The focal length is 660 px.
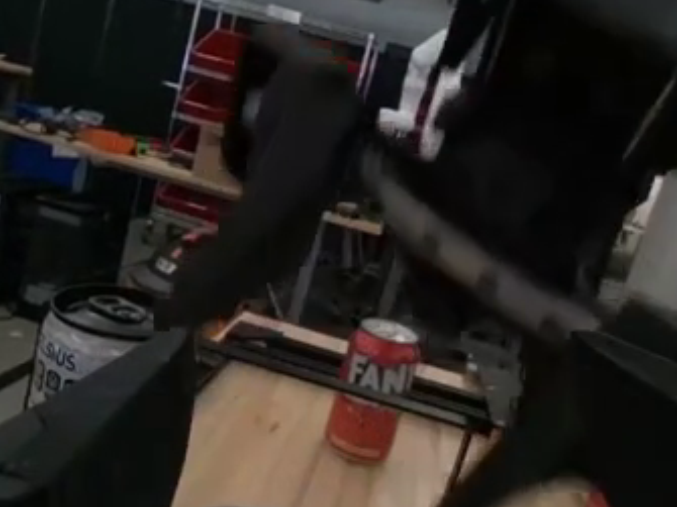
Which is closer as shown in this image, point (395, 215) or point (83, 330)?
point (395, 215)

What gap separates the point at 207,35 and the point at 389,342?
3.985 m

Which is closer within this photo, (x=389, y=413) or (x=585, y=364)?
(x=585, y=364)

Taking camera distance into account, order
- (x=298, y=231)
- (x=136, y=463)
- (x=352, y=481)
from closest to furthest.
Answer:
(x=136, y=463) → (x=298, y=231) → (x=352, y=481)

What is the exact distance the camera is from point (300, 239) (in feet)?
0.582

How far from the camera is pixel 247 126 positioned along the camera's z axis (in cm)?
20.9

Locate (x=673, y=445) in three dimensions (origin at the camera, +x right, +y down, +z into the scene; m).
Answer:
(0.041, 0.024, 0.081)

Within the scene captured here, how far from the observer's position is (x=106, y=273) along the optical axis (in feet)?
9.443

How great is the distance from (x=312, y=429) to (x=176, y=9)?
406.4 centimetres

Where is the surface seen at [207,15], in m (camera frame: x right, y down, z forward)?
(-0.862, -1.563, 4.262)

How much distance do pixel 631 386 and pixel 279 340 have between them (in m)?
0.756

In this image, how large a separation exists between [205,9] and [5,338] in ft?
8.620

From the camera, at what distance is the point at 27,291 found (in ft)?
9.335

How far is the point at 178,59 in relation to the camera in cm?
414.8

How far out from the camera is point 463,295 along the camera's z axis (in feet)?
0.588

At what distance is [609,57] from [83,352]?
0.597 feet

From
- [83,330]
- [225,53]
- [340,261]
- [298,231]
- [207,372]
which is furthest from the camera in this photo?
[225,53]

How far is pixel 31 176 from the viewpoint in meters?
3.019

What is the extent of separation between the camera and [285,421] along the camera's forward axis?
25.49 inches

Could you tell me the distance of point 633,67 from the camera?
0.149 meters

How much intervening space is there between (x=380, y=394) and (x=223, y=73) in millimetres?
3785

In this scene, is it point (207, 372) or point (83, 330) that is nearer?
point (83, 330)

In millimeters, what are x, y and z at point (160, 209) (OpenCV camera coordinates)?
(-990, -248, 3637)
